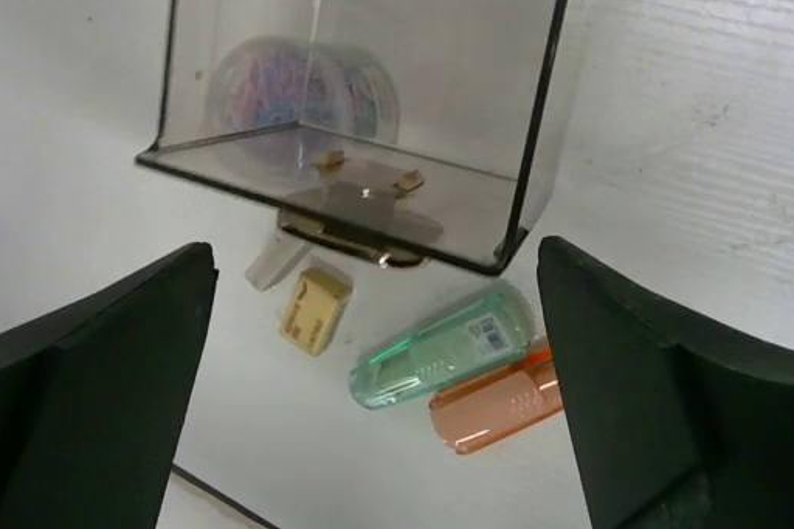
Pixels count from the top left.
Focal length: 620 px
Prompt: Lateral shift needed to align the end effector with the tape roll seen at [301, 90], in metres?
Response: left 0.036 metres

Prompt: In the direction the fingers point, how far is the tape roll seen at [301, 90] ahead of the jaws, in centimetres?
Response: 12.1 centimetres

